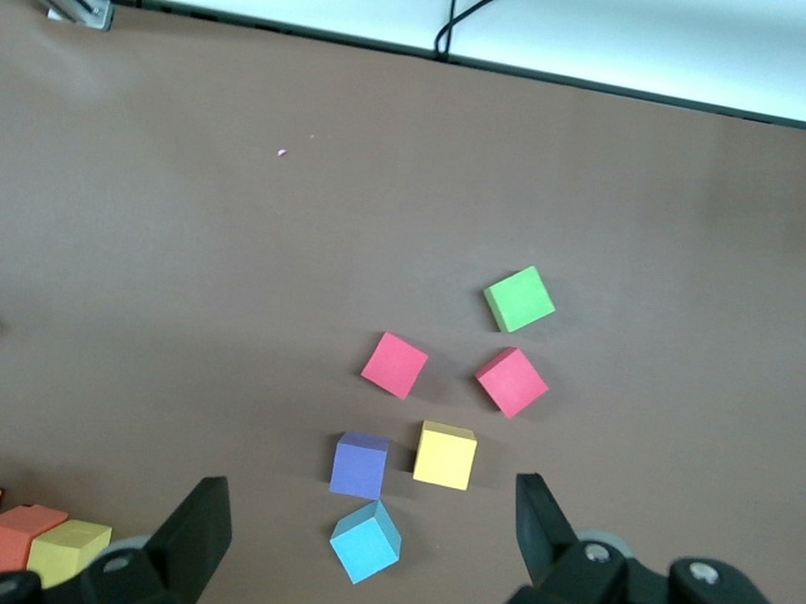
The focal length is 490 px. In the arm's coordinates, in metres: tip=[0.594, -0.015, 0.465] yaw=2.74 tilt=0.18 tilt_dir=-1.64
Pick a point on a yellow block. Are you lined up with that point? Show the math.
Yellow block: at (446, 452)
Going straight down, the gripper lands at: (414, 372)
Error right in the image ~ 0.035 m
Error up in the image ~ -0.093 m
Image right, in the arm's axes = (cos(yaw), sin(yaw)) = (cos(2.74), sin(2.74)) = (-0.920, 0.391)
Image up, in the arm's axes = (-sin(yaw), cos(yaw)) = (-0.391, -0.920)
Move = error right * image right + error up * image up = 0.035 * (-0.920, 0.391) + (-0.093) * (-0.391, -0.920) = (0.004, 0.099) m
Target = tip + move = (0.594, -0.015) + (0.004, 0.099) = (0.598, 0.084) m
Length of the move = sqrt(0.004**2 + 0.099**2) = 0.099 m
Lined up (within 0.02 m)? 0.099 >= 0.02, so no
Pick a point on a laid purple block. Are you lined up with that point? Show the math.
Laid purple block: at (359, 464)
Going straight down, the gripper lands at: (414, 372)
Error right in the image ~ -0.067 m
Error up in the image ~ -0.107 m
Image right, in the arm's axes = (cos(yaw), sin(yaw)) = (cos(2.74), sin(2.74)) = (-0.920, 0.391)
Image up, in the arm's axes = (-sin(yaw), cos(yaw)) = (-0.391, -0.920)
Move = error right * image right + error up * image up = -0.067 * (-0.920, 0.391) + (-0.107) * (-0.391, -0.920) = (0.103, 0.072) m
Target = tip + move = (0.594, -0.015) + (0.103, 0.072) = (0.697, 0.057) m
Length of the move = sqrt(0.103**2 + 0.072**2) = 0.126 m
Lined up (within 0.02 m)? 0.126 >= 0.02, so no
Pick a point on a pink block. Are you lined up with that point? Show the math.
Pink block: at (510, 380)
Going straight down, the gripper lands at: (414, 372)
Error right in the image ~ 0.111 m
Error up in the image ~ -0.011 m
Image right, in the arm's axes = (cos(yaw), sin(yaw)) = (cos(2.74), sin(2.74)) = (-0.920, 0.391)
Image up, in the arm's axes = (-sin(yaw), cos(yaw)) = (-0.391, -0.920)
Move = error right * image right + error up * image up = 0.111 * (-0.920, 0.391) + (-0.011) * (-0.391, -0.920) = (-0.098, 0.054) m
Target = tip + move = (0.594, -0.015) + (-0.098, 0.054) = (0.496, 0.039) m
Length of the move = sqrt((-0.098)**2 + 0.054**2) = 0.112 m
Lined up (within 0.02 m)? 0.112 >= 0.02, so no
